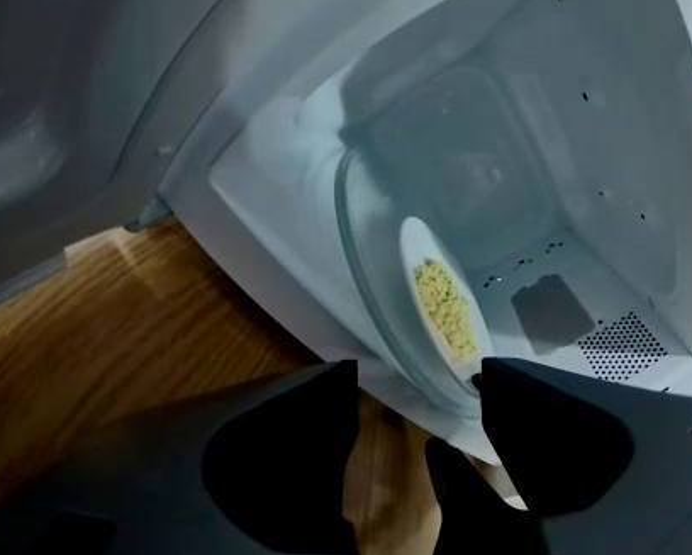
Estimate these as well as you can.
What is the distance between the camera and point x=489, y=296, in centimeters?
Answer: 31.8cm
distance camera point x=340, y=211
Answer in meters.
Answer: 0.137m
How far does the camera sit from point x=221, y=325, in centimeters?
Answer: 12.6cm
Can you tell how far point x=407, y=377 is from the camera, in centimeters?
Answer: 12.9cm
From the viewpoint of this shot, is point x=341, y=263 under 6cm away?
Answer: No
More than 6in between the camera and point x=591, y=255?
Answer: Yes
